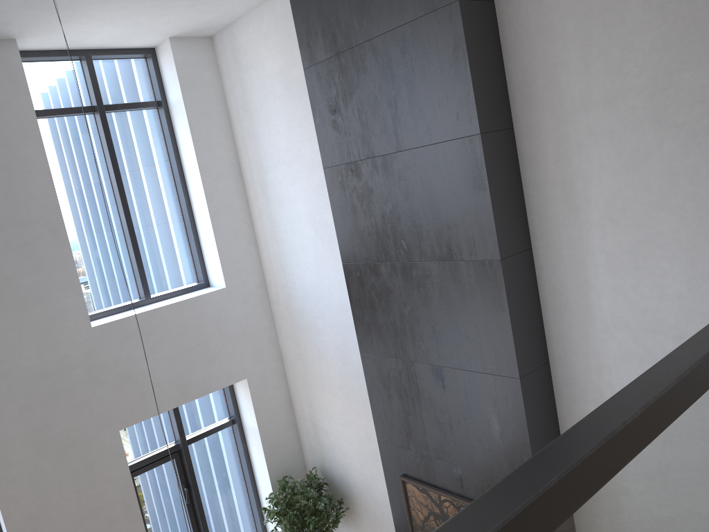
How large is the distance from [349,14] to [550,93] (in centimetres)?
145

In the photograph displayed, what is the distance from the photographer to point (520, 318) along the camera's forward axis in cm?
369

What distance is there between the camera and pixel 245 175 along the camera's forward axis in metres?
6.12

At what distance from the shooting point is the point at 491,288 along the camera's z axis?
3.68 metres

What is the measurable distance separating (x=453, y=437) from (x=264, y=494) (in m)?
3.07

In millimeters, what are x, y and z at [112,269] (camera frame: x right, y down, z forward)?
(-2290, 29, 5811)

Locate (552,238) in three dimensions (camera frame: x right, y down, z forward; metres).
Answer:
(1.18, -0.16, 3.65)

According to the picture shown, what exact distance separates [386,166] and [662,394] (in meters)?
3.45

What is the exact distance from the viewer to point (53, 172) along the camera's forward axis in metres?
5.49

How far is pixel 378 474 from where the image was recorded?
5625mm

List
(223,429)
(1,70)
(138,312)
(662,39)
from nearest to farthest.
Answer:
(662,39) < (1,70) < (138,312) < (223,429)

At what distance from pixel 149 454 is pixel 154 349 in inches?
46.5

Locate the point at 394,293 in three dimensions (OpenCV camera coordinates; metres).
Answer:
(0.28, 0.19, 4.36)

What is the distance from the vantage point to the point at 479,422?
13.2 feet

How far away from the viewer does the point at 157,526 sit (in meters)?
6.06

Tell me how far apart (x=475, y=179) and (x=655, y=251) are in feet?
3.40

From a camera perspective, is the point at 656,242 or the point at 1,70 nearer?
the point at 656,242

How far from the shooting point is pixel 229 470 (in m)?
6.56

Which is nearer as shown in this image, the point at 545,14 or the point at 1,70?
the point at 545,14

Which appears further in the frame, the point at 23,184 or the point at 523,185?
the point at 23,184

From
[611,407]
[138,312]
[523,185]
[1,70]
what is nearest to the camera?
[611,407]

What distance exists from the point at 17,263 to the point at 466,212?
141 inches

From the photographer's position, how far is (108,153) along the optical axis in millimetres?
5691
